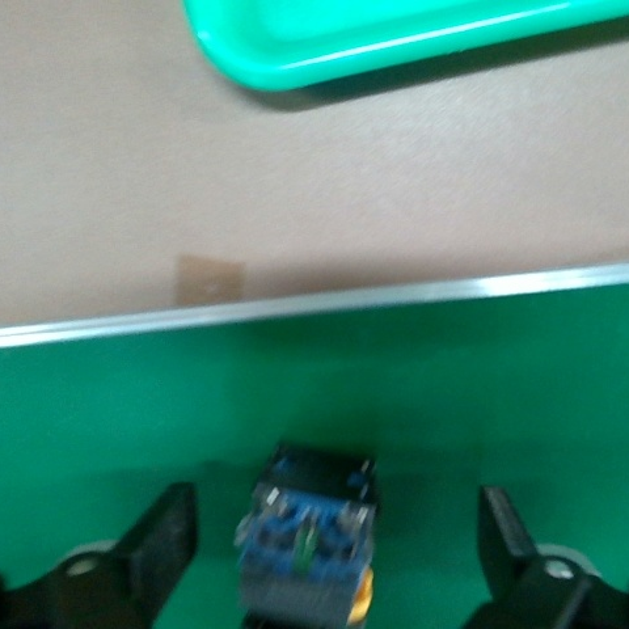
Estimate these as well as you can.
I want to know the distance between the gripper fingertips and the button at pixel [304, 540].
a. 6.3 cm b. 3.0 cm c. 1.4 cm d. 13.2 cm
b. 3.0 cm
